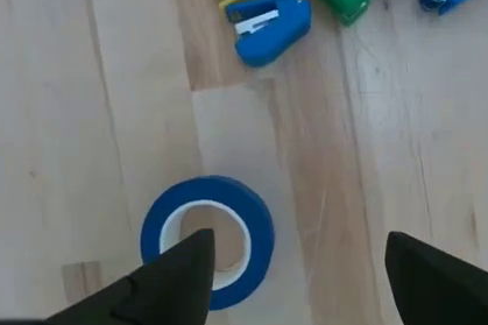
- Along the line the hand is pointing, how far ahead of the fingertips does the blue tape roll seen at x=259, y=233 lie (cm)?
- The forward distance from the fingertips along the approach axis to the blue tape roll seen at x=259, y=233 is 5.5 cm.
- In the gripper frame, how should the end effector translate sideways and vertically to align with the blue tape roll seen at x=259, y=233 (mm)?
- The sideways and vertical offset from the gripper's axis to the blue tape roll seen at x=259, y=233 is 14 mm left and 26 mm down.
